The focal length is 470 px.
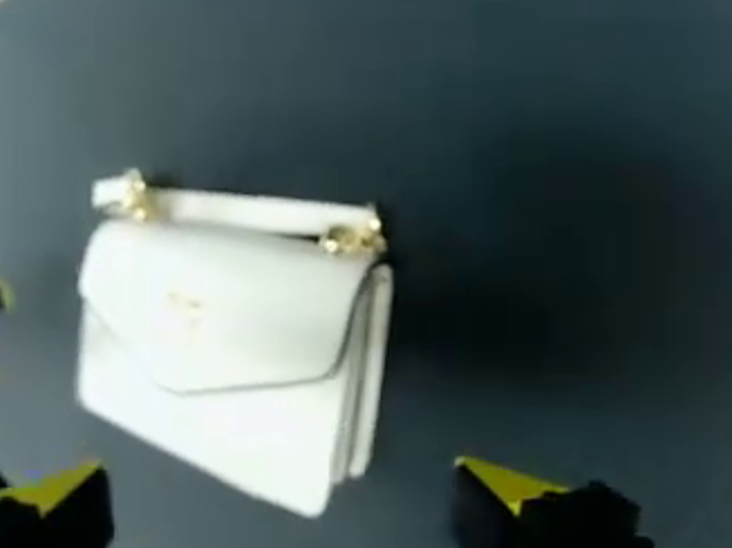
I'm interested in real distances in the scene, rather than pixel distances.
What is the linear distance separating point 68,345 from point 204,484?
0.20 m

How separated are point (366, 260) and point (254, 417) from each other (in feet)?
0.32

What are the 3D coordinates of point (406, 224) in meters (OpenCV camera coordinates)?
(0.022, -0.026, 0.255)

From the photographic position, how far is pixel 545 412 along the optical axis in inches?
9.18

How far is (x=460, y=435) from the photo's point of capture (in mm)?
252

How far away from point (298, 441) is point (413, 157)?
0.16 metres

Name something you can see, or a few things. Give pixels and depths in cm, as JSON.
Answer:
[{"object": "bag", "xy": [238, 336], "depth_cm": 23.1}]

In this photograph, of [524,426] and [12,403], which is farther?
[12,403]

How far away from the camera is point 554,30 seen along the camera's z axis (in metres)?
0.21

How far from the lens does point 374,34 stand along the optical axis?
249 mm

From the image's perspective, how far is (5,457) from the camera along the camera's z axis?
496 millimetres

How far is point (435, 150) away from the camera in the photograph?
245 millimetres

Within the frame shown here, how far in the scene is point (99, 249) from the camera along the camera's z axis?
0.910 ft

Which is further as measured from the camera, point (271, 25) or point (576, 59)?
point (271, 25)

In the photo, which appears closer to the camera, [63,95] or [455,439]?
[455,439]

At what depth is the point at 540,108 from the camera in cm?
22.1

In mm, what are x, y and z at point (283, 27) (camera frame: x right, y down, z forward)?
(-46, -156, 269)

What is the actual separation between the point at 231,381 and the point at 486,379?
0.13 metres
